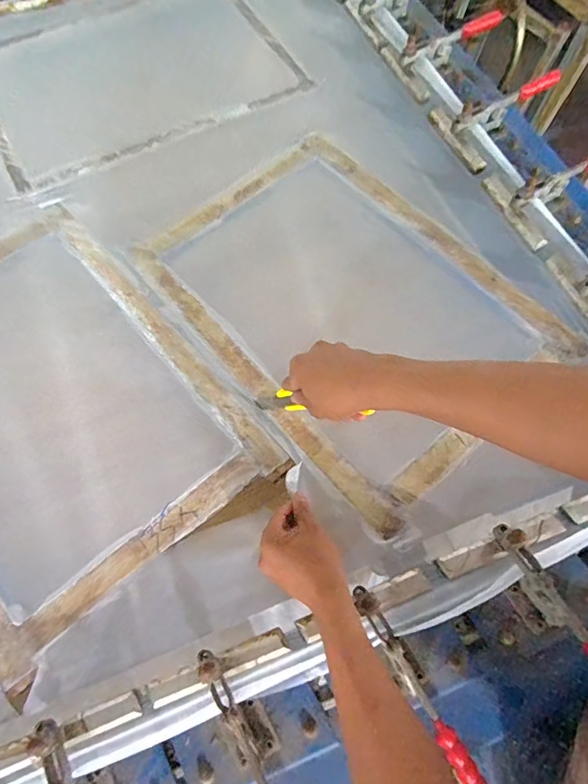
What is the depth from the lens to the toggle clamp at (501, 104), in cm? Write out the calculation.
Opposite edges: (451, 130), (561, 77)
Real size across the line of sight ≈ 19.7 cm
Size in pixels = √((561 − 451)² + (130 − 77)²) = 122 px
Focal length ≈ 460 px
Depth = focal length × real size ÷ size in pixels = 460 × 19.7 ÷ 122 = 74.3 cm
